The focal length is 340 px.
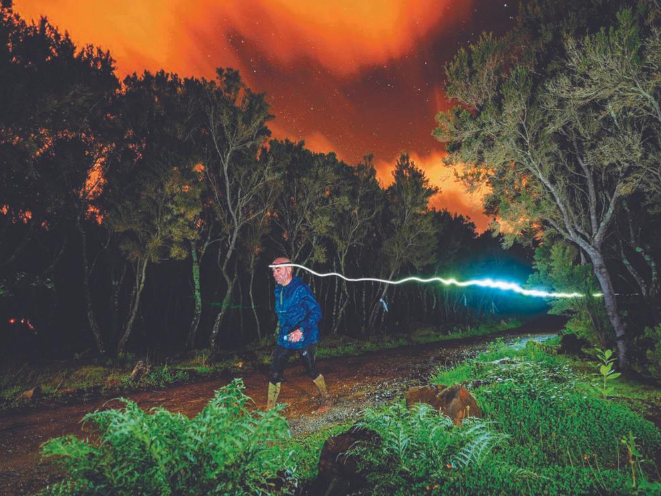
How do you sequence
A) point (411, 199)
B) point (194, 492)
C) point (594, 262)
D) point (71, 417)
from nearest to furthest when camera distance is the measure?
point (194, 492) < point (71, 417) < point (594, 262) < point (411, 199)

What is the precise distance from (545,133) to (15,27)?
17.1 meters

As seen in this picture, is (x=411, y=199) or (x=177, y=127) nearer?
(x=177, y=127)

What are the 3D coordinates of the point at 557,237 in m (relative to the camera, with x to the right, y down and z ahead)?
(10.28, -0.48, 14.76)

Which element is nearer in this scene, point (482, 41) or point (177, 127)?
point (482, 41)

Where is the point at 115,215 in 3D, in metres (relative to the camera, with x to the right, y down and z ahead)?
(-8.90, -1.37, 14.97)

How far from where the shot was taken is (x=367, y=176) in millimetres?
25408

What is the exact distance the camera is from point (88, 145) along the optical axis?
15.4 m

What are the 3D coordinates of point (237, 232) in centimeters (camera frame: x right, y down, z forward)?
(-449, -75, 1706)

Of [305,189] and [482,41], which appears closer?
[482,41]

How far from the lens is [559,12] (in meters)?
9.55

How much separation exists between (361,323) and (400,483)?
2744cm

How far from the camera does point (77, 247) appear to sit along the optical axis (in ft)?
72.0

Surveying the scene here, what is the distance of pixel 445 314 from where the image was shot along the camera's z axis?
145 feet

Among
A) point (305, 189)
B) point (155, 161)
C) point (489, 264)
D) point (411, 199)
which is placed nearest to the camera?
point (155, 161)

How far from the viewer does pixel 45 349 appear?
18.4 metres

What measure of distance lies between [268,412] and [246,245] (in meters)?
19.2

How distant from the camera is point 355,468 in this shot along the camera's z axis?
3.23 meters

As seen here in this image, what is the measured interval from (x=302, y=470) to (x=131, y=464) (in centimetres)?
196

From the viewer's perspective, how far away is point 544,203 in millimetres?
9478

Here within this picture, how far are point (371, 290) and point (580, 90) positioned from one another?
91.1 ft

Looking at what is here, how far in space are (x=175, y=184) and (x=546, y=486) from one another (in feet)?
52.2

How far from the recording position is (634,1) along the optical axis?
8378mm
